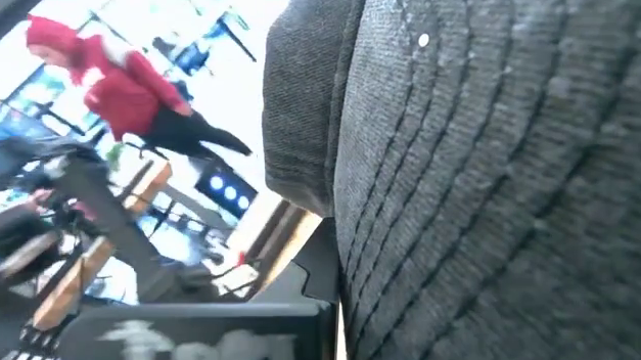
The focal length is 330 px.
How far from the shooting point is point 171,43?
3.29m

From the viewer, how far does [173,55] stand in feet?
10.82

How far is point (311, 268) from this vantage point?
7.1 centimetres

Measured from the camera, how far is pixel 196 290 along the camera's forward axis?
0.52 meters

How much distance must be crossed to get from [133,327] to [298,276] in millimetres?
37

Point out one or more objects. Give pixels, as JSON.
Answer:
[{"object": "dark grey hat", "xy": [486, 181]}]

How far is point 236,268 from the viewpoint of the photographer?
0.61 metres

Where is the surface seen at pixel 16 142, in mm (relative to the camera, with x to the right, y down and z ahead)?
(-417, -51, 452)

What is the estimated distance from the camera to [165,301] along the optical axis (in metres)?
0.49

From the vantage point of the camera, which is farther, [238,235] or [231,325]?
[238,235]

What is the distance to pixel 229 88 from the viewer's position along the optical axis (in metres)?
3.42

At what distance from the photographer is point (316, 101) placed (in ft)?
0.39

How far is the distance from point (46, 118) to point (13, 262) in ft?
10.23

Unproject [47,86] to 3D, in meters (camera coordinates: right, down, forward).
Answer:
(-2.159, -0.740, 2.606)

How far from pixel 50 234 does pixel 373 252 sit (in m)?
0.33

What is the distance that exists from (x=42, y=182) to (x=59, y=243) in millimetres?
289

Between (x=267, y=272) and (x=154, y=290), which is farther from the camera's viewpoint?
(x=267, y=272)

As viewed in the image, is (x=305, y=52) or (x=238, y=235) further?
(x=238, y=235)
